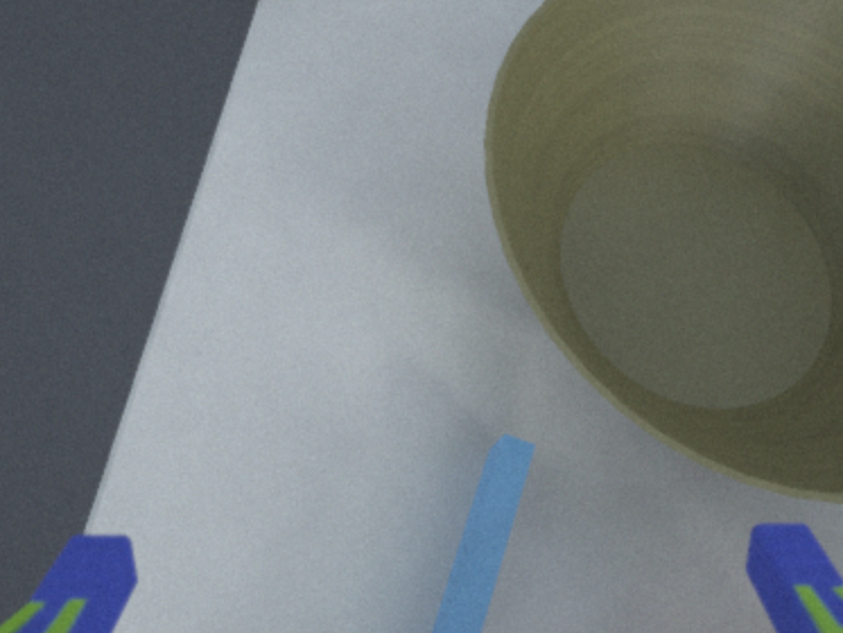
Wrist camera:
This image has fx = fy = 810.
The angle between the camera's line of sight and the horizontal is 69°.
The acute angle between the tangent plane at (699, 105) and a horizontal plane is 58°.
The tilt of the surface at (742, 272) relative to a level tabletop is 0°.
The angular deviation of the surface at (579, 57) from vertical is 30°.
